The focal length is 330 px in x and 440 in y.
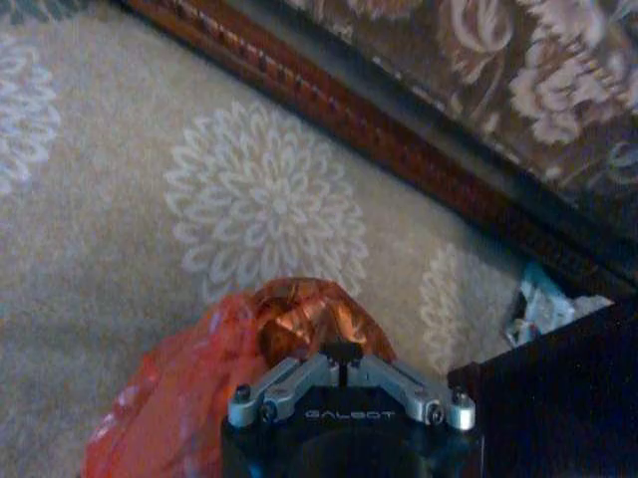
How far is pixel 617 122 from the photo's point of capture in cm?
63.3

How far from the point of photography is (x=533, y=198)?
34.08 inches

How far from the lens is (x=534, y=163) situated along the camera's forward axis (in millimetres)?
666

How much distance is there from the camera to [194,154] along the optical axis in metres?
0.648

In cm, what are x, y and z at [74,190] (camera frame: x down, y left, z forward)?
(-6.2, 40.0, 51.4)

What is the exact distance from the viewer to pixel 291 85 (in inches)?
27.14

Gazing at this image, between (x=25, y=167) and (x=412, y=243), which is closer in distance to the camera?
(x=25, y=167)

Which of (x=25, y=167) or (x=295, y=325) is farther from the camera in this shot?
(x=25, y=167)

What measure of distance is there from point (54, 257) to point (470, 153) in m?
0.832

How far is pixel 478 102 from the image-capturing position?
59.3 centimetres

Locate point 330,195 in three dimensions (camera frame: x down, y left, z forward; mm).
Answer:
(-85, -15, 788)

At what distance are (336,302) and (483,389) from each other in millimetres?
481

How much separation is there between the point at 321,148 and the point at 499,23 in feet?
1.427

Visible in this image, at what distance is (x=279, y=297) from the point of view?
0.314m

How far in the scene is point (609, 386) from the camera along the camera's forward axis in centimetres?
48.7

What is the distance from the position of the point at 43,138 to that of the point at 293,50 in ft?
1.472

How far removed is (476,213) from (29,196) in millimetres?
953

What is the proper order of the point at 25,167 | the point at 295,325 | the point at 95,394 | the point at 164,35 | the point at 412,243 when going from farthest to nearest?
the point at 412,243 > the point at 164,35 > the point at 25,167 > the point at 95,394 > the point at 295,325

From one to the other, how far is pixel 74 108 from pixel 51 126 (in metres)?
0.048

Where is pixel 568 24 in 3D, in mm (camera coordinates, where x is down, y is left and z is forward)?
(-278, -415, 549)

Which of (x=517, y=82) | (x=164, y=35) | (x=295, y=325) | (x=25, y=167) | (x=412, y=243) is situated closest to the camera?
(x=295, y=325)

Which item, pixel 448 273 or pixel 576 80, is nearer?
pixel 576 80

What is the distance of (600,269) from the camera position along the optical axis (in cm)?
96.8
